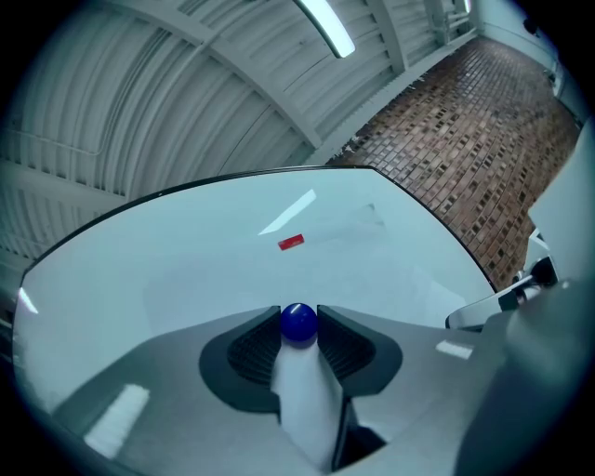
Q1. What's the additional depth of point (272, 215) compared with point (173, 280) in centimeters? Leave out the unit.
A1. 7.3

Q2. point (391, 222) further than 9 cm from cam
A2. yes

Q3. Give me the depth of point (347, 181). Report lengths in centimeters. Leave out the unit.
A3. 27.6

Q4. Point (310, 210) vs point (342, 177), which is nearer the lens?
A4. point (310, 210)

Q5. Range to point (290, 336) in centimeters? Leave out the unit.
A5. 8.9

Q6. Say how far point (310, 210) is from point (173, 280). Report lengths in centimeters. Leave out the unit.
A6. 18.0

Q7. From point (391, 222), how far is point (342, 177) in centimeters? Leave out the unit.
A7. 14.9

